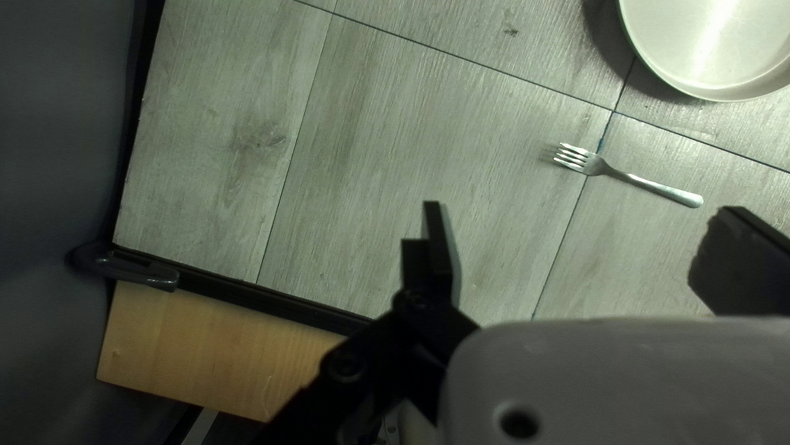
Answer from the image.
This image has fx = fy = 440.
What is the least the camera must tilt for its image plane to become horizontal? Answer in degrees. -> 11 deg
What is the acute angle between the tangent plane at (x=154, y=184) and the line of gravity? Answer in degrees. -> 90 deg
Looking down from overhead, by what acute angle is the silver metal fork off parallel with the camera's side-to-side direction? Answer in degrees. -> 21 deg
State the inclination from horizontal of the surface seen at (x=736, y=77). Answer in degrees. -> 2 deg
